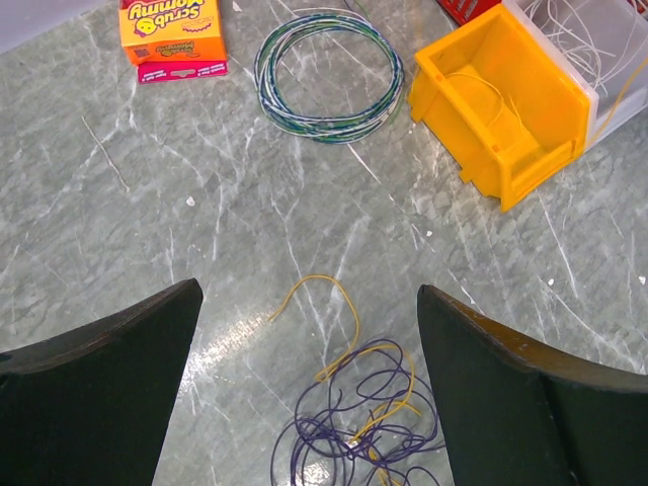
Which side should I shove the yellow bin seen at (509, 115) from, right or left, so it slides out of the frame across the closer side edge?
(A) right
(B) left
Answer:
B
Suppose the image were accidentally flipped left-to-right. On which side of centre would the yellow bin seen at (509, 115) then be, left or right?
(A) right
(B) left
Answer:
B
